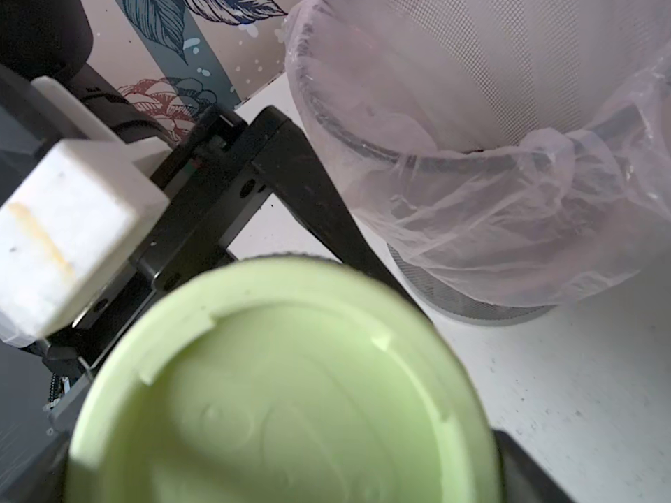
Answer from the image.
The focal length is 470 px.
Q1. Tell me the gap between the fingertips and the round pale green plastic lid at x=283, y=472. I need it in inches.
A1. roughly 0.3 inches

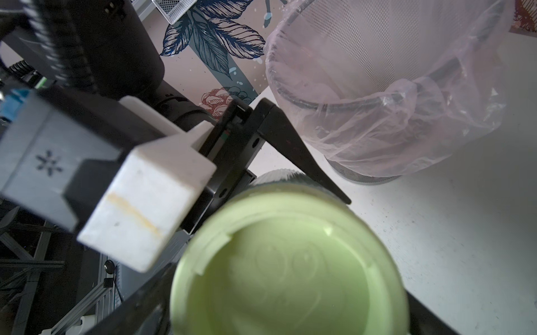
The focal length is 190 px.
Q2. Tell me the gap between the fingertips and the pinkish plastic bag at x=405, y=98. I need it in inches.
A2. roughly 6.6 inches

